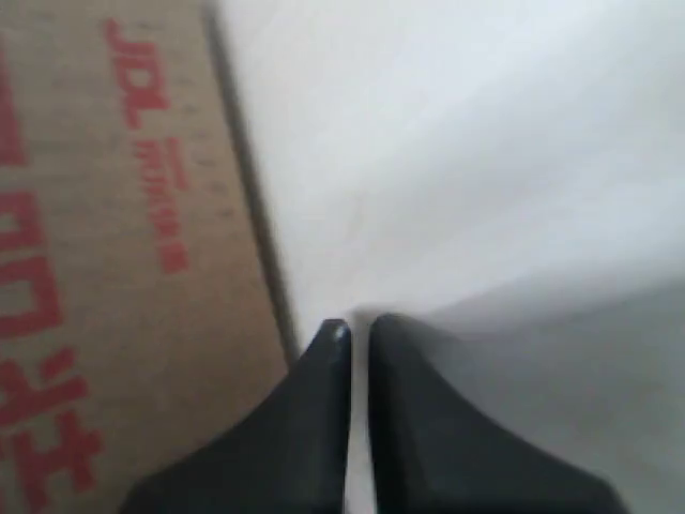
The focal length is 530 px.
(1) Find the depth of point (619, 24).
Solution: Around 0.086 meters
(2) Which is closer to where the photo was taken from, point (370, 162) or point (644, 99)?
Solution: Point (644, 99)
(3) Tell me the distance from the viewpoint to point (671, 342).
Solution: Around 0.087 meters
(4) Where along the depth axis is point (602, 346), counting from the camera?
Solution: Around 0.094 meters
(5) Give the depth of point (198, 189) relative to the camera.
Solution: Around 0.125 meters
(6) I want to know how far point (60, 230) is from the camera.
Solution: Around 0.100 meters
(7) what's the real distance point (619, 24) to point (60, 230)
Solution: Around 0.104 meters
